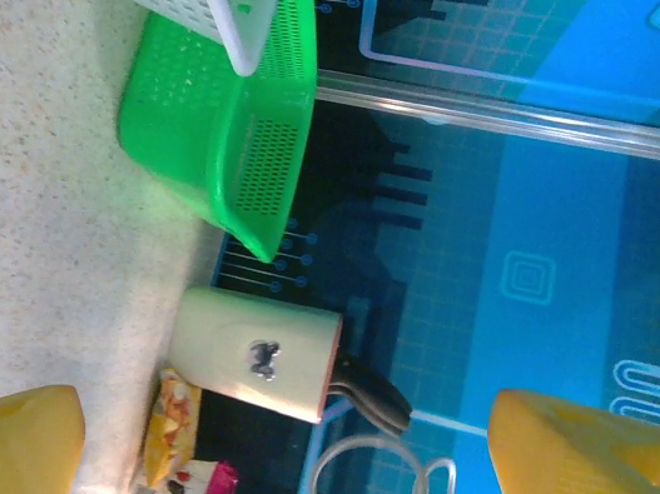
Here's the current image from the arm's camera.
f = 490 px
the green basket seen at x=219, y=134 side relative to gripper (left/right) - Left
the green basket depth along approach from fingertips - 242 millimetres
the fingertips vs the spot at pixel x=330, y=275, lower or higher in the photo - Lower
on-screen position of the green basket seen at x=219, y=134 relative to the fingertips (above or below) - Above
